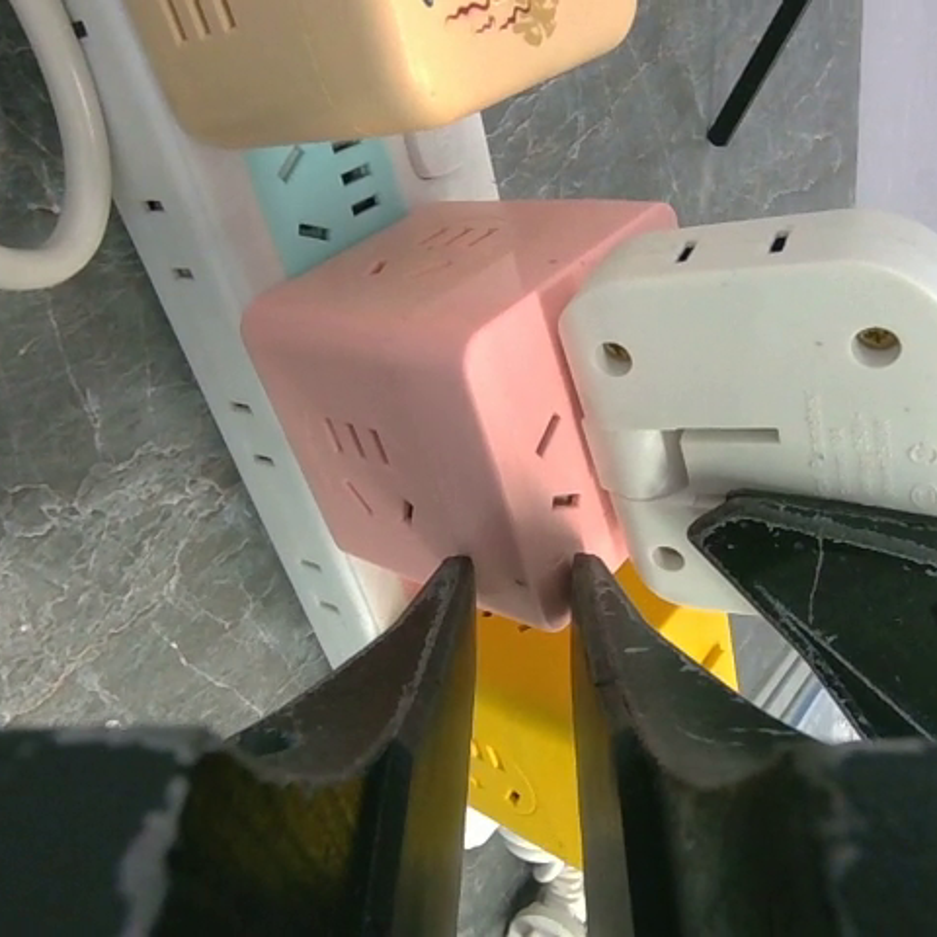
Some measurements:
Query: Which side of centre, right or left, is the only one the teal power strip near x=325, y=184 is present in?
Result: Left.
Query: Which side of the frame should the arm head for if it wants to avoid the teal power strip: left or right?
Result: Right.
